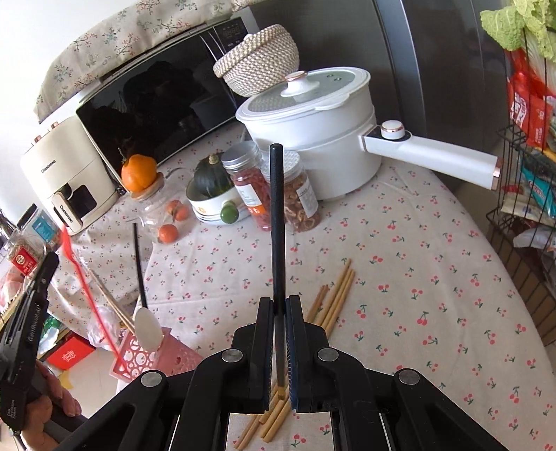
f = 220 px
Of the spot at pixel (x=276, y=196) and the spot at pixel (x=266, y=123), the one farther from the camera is the spot at pixel (x=266, y=123).
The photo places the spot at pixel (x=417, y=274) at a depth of 291 mm.
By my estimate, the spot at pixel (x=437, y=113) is 497 mm from the camera.
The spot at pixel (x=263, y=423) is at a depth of 222 mm.
